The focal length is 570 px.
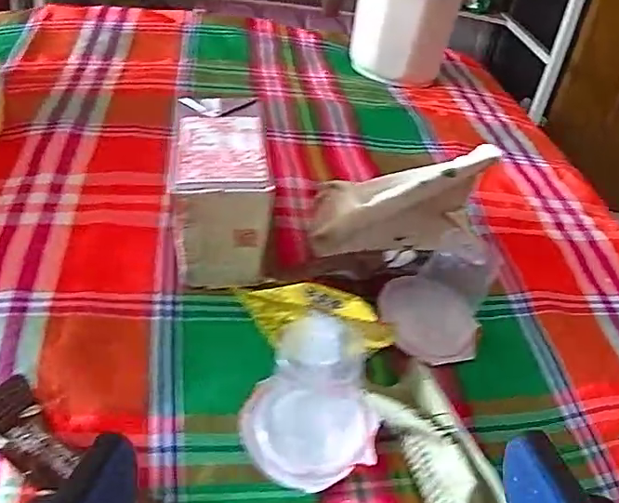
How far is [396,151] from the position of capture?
35.1cm

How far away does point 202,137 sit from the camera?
0.734 ft

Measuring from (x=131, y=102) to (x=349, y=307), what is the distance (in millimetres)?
226

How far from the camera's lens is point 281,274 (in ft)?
0.77

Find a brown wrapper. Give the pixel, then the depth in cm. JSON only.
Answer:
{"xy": [42, 447], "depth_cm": 15.2}

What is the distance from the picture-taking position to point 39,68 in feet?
1.21

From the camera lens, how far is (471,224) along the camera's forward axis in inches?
11.66

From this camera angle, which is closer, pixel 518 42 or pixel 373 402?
pixel 373 402

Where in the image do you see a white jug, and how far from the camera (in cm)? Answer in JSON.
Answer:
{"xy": [406, 0], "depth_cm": 38.8}

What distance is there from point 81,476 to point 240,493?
8.8cm

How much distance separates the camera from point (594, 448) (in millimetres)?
197

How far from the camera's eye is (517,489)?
0.330 feet

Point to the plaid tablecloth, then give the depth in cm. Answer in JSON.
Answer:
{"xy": [104, 242], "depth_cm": 24.2}

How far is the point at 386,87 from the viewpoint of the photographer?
16.86 inches

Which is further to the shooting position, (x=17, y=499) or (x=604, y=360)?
(x=604, y=360)

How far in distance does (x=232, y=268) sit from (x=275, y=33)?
30.9 cm

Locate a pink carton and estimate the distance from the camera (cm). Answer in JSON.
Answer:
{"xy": [222, 195], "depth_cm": 20.3}

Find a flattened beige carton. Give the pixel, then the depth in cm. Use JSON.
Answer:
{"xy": [401, 202], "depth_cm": 23.8}

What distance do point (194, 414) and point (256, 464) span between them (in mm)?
28

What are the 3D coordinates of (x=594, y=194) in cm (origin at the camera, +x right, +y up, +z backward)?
(19.5, 4.1, -35.8)

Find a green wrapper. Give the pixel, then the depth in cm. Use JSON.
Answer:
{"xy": [457, 483], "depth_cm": 15.8}

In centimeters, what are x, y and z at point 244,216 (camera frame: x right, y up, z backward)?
(-2.4, 1.3, -21.1)
